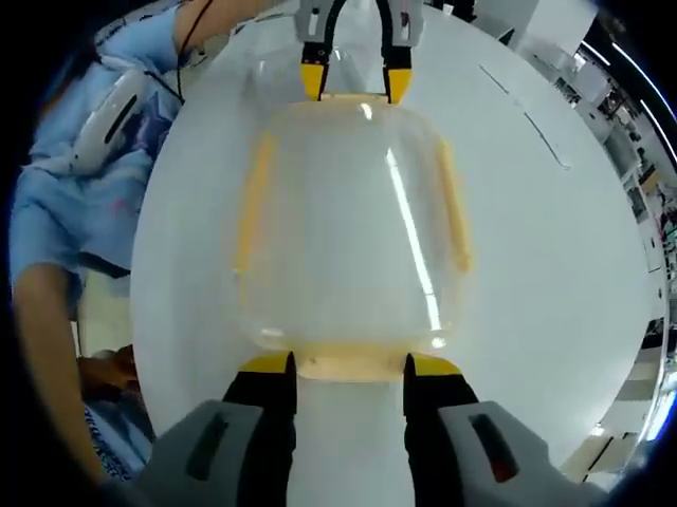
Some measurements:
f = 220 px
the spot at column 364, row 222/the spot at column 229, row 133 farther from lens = spot at column 229, row 133
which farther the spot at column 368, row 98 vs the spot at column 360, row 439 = spot at column 368, row 98
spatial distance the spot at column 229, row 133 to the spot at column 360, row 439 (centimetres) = 29.5
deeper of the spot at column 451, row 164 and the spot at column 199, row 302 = spot at column 451, row 164
